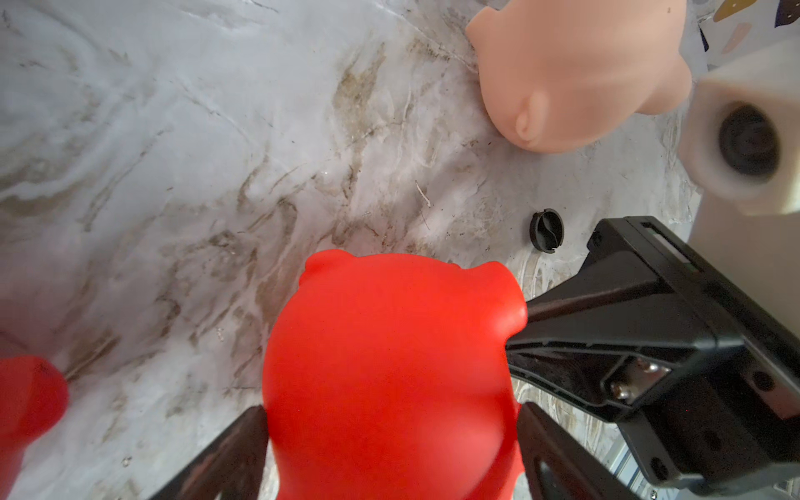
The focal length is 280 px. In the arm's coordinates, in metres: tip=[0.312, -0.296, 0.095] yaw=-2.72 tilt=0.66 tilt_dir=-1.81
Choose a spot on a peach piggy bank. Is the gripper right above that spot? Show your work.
Peach piggy bank: pixel (575, 73)
Going straight down, the gripper lands at: (395, 419)
Error right in the image ≈ 0.105 m
Error up in the image ≈ 0.142 m
Image right, in the arm's axes = (cos(yaw), sin(yaw)) = (cos(-2.72), sin(-2.72)) = (-0.912, -0.409)
Image up, in the arm's axes = (-sin(yaw), cos(yaw)) = (0.409, -0.912)
Move = error right × image right + error up × image up = 0.105 × (-0.912, -0.409) + 0.142 × (0.409, -0.912) = (-0.038, -0.172) m
New position = tip + move = (0.312, -0.296) + (-0.038, -0.172) = (0.274, -0.468) m
Length of the move = √((-0.038)² + (-0.172)²) = 0.176 m
Lined up (within 0.02 m)? 0.176 ≥ 0.02, so no
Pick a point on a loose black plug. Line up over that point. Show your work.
Loose black plug: pixel (546, 228)
Going straight down, the gripper lands at: (395, 419)
Error right in the image ≈ 0.177 m
Error up in the image ≈ 0.080 m
Image right, in the arm's axes = (cos(yaw), sin(yaw)) = (cos(-2.72), sin(-2.72)) = (-0.912, -0.409)
Image up, in the arm's axes = (-sin(yaw), cos(yaw)) = (0.409, -0.912)
Move = error right × image right + error up × image up = 0.177 × (-0.912, -0.409) + 0.080 × (0.409, -0.912) = (-0.129, -0.145) m
New position = tip + move = (0.312, -0.296) + (-0.129, -0.145) = (0.183, -0.441) m
Length of the move = √((-0.129)² + (-0.145)²) = 0.194 m
Lined up before moving (within 0.02 m)? 0.194 ≥ 0.02, so no
